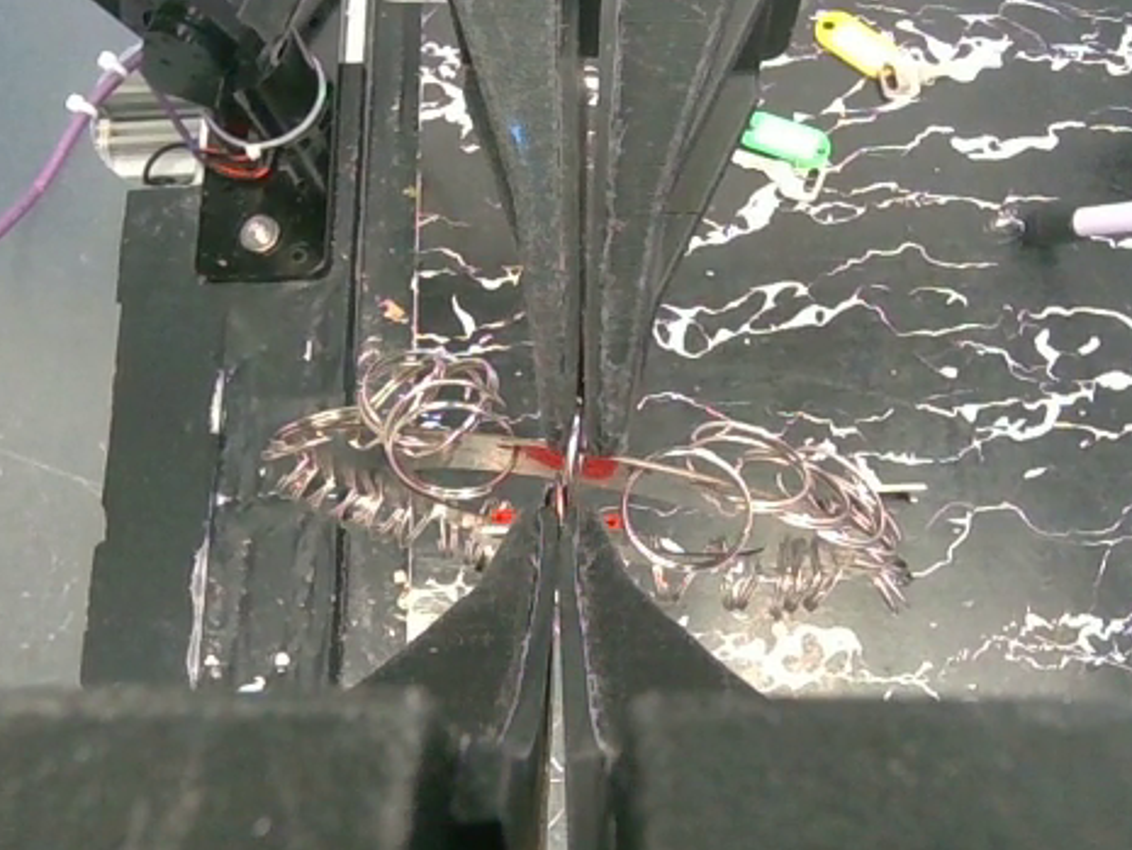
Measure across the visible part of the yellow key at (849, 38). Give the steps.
Real size ≈ 4.5 cm
Opposite edges: (819, 20), (892, 65)
Size in pixels = √((892 − 819)² + (65 − 20)²) = 86 px
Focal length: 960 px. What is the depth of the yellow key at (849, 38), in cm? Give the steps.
Depth = focal length × real size ÷ size in pixels = 960 × 4.5 ÷ 86 = 50.2 cm
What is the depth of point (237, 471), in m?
0.466
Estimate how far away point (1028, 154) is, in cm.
48.1
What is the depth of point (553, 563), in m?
0.115
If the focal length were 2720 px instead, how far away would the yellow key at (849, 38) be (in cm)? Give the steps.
Depth = focal length × real size ÷ size in pixels = 2720 × 4.5 ÷ 86 = 142.3 cm
